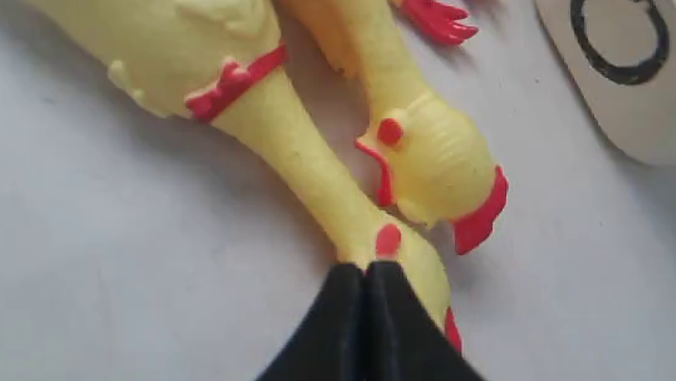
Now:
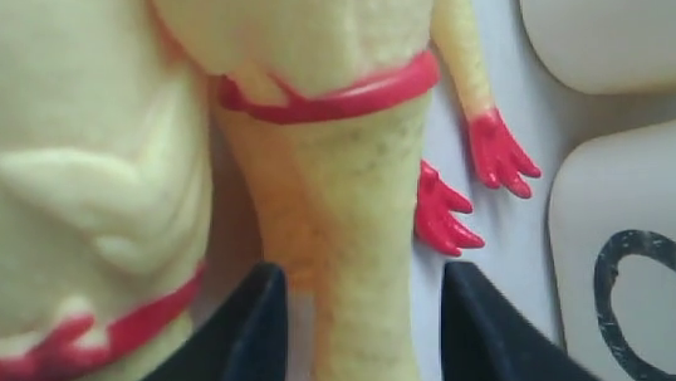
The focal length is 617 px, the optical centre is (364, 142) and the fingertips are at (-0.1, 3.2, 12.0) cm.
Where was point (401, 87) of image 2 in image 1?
out of view
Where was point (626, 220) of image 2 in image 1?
out of view
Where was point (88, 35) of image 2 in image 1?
out of view
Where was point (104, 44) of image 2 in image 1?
out of view
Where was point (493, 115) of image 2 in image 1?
out of view
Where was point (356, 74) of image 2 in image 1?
out of view
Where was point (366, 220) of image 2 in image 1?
out of view
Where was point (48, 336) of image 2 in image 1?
[222, 75]
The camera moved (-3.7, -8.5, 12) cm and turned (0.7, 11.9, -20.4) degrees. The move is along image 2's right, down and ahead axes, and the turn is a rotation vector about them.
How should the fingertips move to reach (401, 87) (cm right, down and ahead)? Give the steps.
Match in image 1: out of view, so can't triangulate
Depth ~ 12.0 cm
Right of the camera = (x - centre x) * depth / focal length = (401 - 364) * 12.0 / 617 = 0.7 cm
Down from the camera = (y - centre y) * depth / focal length = (87 - 142) * 12.0 / 617 = -1.1 cm
From the fingertips = (right, down, depth) - fingertips = (0.7, -1.1, 12.0) - (-0.1, 3.2, 12.0) = (0.8, -4.3, 0.0) cm
Is that point where the fingertips would close? no
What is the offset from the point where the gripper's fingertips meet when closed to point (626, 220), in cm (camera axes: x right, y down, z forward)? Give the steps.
Match in image 1: out of view, so can't triangulate
Depth ~ 25.3 cm
Right of the camera = (x - centre x) * depth / focal length = (626 - 364) * 25.3 / 617 = 10.7 cm
Down from the camera = (y - centre y) * depth / focal length = (220 - 142) * 25.3 / 617 = 3.2 cm
From the fingertips = (right, down, depth) - fingertips = (10.7, 3.2, 25.3) - (-0.1, 3.2, 12.0) = (10.8, 0.0, 13.3) cm
Is that point where the fingertips would close? no
